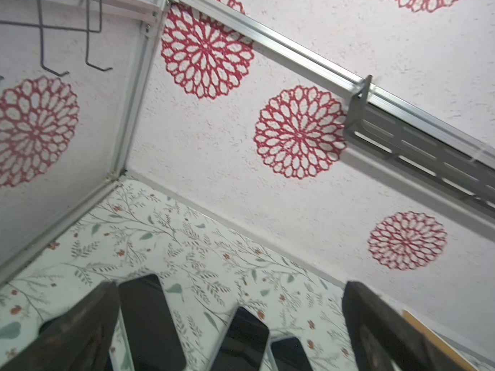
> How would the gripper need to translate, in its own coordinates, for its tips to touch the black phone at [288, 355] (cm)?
You'd move 10.2 centimeters right, 38.1 centimeters down and 16.4 centimeters forward.
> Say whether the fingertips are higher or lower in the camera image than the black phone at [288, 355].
The fingertips are higher in the camera image.
